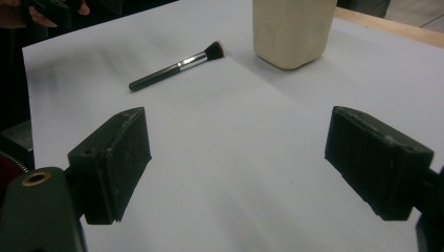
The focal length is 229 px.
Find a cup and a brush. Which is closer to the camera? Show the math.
Cup: at (291, 28), depth ~ 26.3 cm
Brush: at (175, 65), depth ~ 32.6 cm
Compare the depths: 26.3 < 32.6
Answer: cup
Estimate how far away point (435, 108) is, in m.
0.232
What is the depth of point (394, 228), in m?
0.157
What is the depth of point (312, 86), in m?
0.279
